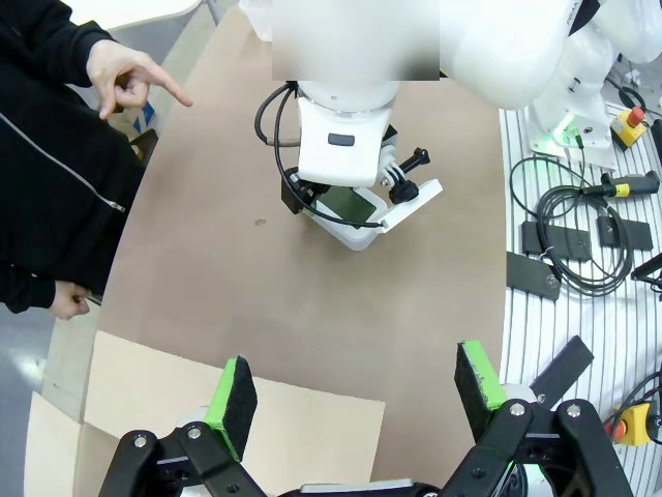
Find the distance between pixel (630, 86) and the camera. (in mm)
773 millimeters.

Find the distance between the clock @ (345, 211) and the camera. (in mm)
484 millimeters.

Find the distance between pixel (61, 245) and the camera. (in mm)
521 millimeters.

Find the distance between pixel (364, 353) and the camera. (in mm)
464 millimeters.

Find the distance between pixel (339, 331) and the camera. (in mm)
477 millimeters.

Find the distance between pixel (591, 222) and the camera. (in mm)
632 millimeters.

